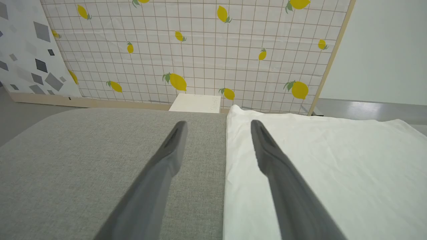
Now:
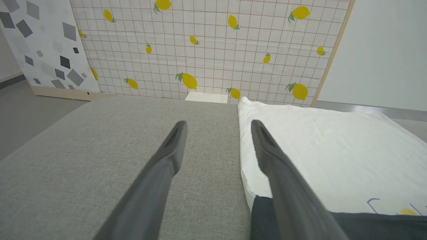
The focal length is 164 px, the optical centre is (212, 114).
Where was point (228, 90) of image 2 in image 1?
[221, 90]
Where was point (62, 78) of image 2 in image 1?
[40, 83]
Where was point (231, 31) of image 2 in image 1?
[221, 25]
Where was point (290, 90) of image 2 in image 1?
[289, 88]
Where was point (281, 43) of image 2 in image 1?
[278, 37]
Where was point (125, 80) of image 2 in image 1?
[107, 83]
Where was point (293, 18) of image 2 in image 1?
[290, 8]
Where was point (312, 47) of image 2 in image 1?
[313, 40]
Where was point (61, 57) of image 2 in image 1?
[36, 60]
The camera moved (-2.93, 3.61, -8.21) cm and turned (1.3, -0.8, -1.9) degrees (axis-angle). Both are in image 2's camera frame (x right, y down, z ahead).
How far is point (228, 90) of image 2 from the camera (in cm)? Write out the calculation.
In image 1: (221, 90)
Lens distortion: small
Corrected for the turn = (221, 90) rotated by (-1.3, 0.8, 1.9) degrees = (224, 94)
Disparity in x = 224 - 228 = -4 px, too small to triangulate
Estimated depth: about 92.0 cm
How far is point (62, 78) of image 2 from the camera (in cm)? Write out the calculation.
In image 1: (40, 83)
Lens distortion: too large to triangulate
Estimated depth: about 101.7 cm
